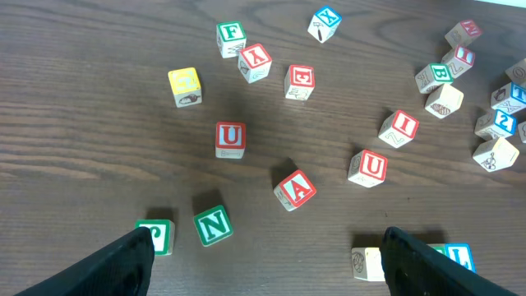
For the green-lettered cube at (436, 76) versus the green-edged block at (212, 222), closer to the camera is the green-edged block.
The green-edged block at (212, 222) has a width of 2.8 centimetres.
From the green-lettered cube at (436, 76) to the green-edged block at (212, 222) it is 34.7 centimetres.
